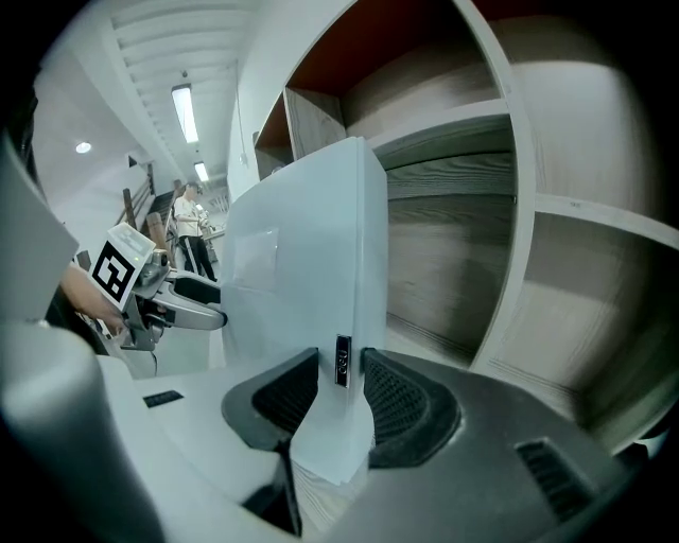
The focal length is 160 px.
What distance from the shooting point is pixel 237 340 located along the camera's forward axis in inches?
5.94

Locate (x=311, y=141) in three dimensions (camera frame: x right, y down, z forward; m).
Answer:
(-0.057, -0.253, 0.262)

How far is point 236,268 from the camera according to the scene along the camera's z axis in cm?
15.7

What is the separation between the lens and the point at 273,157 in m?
0.48

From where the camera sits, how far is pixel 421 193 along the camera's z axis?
0.757 ft

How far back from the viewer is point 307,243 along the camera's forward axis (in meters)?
0.12

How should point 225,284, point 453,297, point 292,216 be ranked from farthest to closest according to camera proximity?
point 453,297 → point 225,284 → point 292,216

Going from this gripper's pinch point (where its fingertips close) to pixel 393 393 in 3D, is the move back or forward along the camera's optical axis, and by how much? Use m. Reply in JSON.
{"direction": "back", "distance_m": 0.039}

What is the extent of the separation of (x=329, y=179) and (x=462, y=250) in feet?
0.76

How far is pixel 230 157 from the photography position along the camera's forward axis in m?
2.01

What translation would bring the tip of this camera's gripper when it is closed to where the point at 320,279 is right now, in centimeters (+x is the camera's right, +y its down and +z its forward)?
(-0.7, -4.7, 0.4)

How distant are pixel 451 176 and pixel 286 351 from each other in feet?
0.94

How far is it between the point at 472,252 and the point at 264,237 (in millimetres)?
282

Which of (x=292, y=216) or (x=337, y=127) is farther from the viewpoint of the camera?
(x=337, y=127)

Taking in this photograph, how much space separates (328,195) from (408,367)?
11.8cm

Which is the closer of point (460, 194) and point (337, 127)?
point (460, 194)

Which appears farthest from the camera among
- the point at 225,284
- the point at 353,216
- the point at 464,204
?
the point at 464,204

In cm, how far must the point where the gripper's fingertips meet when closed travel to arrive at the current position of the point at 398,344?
26.2

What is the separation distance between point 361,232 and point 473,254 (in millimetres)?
219

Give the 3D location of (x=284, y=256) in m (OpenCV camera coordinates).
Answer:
(-0.045, -0.012, 0.125)

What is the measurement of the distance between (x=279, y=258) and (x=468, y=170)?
9.94 inches

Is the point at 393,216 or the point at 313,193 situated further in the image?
the point at 393,216

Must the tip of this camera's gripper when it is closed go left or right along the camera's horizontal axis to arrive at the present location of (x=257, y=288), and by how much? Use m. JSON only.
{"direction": "left", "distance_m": 0.070}

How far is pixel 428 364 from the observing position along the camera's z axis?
7.0cm

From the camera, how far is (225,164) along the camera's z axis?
9.602 feet

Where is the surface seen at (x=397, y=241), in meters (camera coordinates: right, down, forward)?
(0.117, -0.060, 0.318)

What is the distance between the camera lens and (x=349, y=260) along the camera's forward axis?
103mm
